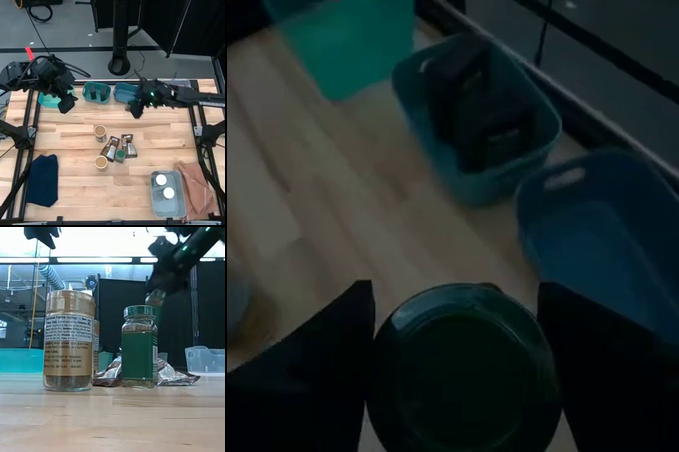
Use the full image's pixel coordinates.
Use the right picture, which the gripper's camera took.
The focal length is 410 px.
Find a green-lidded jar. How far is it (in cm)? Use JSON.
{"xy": [462, 376], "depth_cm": 8.6}
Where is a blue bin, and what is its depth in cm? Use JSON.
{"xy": [636, 271], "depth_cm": 31.5}
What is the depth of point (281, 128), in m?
0.435
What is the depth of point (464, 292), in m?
0.091
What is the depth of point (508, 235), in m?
0.343
